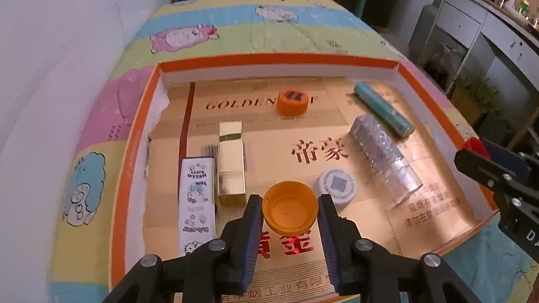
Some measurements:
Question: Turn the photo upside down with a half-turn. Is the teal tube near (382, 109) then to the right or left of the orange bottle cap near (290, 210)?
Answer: left

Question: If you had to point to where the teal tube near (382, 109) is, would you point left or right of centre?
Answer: right

